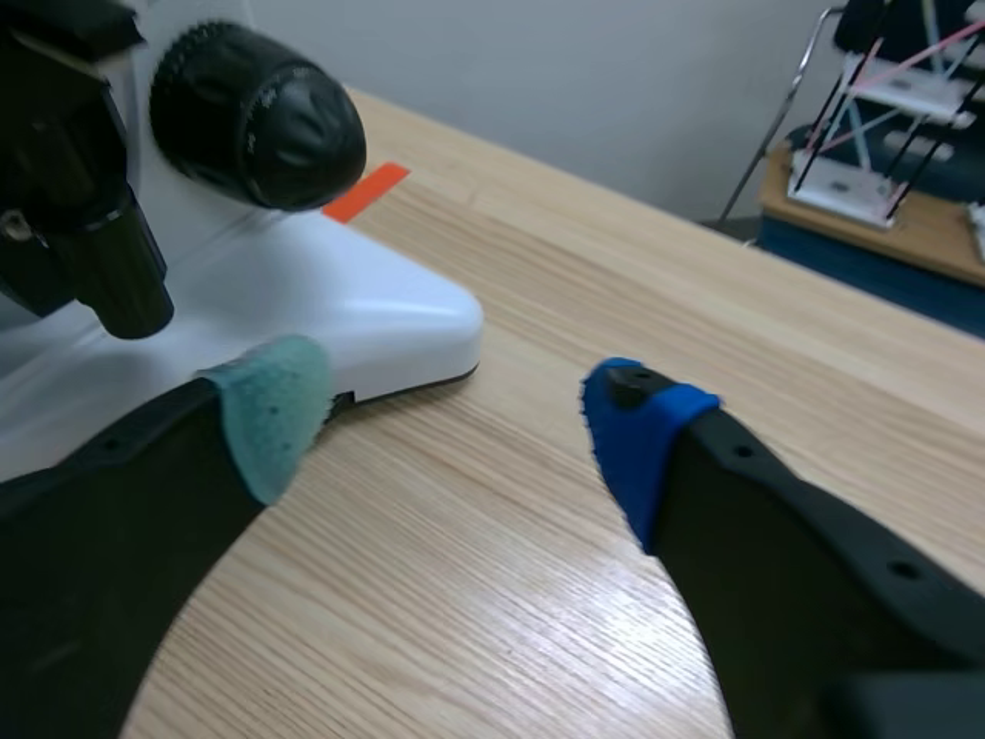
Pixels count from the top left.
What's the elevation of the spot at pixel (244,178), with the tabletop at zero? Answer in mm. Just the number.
122
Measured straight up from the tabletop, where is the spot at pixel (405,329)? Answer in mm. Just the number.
45
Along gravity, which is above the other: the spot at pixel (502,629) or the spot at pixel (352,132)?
spot at pixel (352,132)
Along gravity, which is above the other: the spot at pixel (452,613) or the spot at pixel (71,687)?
spot at pixel (71,687)
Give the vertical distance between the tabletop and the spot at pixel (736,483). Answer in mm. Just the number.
164
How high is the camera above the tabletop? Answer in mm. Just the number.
240
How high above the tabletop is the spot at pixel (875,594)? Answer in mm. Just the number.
178
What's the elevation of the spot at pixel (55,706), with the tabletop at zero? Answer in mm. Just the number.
148
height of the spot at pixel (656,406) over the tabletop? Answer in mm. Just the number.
155
